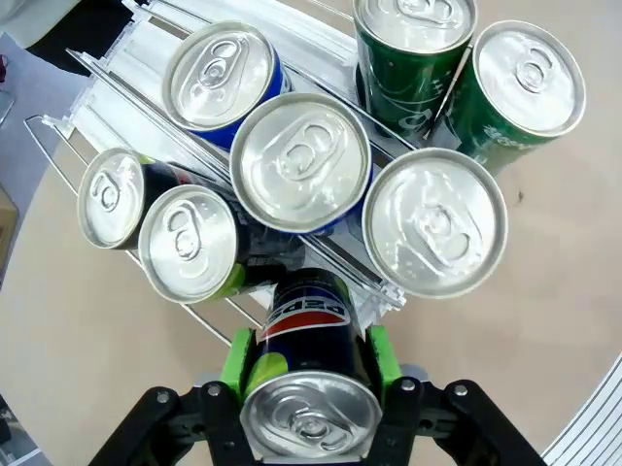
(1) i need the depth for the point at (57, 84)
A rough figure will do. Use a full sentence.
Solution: The camera is separated from the point at (57, 84) by 139 centimeters.
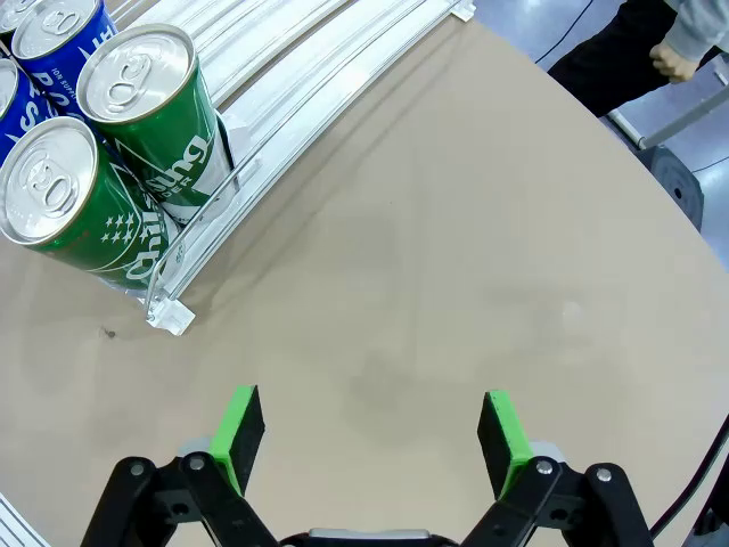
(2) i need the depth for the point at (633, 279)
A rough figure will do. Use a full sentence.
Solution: The camera is separated from the point at (633, 279) by 31 centimeters.
